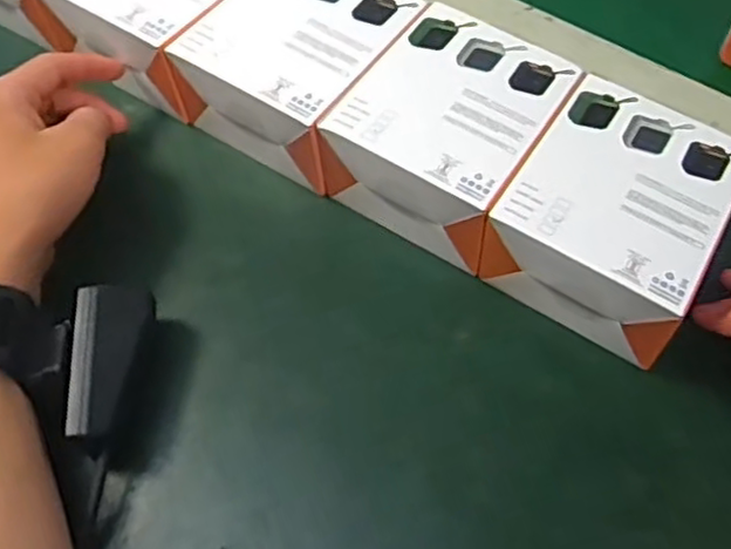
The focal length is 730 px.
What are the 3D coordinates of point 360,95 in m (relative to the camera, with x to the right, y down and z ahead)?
(-0.001, -0.093, 0.373)

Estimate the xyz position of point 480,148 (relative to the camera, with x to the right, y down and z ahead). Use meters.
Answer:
(0.058, -0.062, 0.352)

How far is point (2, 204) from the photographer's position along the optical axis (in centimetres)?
34.7

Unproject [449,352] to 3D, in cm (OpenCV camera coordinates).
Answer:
(4.4, 3.8, 37.2)

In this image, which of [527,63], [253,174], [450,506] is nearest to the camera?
[450,506]

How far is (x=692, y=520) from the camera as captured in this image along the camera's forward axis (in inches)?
12.90

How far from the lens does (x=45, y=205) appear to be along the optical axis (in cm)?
35.5

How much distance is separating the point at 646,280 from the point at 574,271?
32 millimetres

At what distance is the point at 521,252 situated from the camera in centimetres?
34.2

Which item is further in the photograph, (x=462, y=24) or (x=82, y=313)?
(x=462, y=24)

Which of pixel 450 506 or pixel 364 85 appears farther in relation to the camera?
pixel 364 85

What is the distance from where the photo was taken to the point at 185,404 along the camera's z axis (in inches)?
14.38

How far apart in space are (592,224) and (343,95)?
0.142 metres

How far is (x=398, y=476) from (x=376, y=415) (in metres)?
0.030

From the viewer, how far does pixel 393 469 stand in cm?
34.5

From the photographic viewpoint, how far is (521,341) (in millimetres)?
372

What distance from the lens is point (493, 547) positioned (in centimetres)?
33.0

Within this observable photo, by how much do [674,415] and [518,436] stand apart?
7.6 centimetres

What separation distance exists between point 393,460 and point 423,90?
18.0 centimetres

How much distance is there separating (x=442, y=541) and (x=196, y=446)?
11.8 centimetres

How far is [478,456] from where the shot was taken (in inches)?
13.50

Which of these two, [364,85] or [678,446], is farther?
[364,85]

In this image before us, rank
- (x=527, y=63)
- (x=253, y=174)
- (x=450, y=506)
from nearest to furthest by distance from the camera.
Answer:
(x=450, y=506) < (x=527, y=63) < (x=253, y=174)
